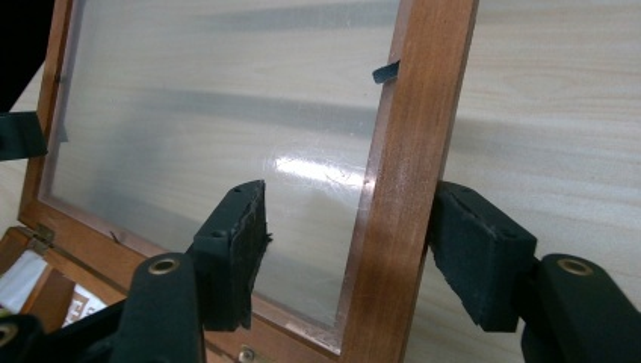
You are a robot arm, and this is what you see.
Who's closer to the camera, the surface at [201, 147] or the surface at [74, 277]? surface at [74, 277]
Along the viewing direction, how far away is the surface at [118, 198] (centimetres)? 26.1
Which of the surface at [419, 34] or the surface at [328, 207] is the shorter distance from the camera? surface at [419, 34]
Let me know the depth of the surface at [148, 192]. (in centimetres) 25.0
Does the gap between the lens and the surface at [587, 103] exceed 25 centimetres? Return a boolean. False
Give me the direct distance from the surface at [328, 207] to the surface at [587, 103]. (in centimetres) 13.6
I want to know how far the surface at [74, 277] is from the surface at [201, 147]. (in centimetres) 11.5
